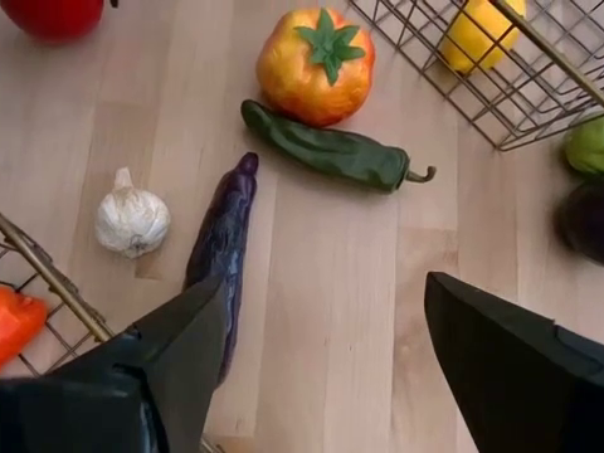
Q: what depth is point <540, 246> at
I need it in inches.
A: Roughly 13 inches
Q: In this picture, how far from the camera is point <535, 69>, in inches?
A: Roughly 14 inches
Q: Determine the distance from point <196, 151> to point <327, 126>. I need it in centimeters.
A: Roughly 10 centimeters
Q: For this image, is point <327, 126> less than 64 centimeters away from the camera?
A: Yes
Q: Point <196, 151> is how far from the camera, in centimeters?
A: Roughly 31 centimeters
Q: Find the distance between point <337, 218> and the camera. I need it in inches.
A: Roughly 12 inches
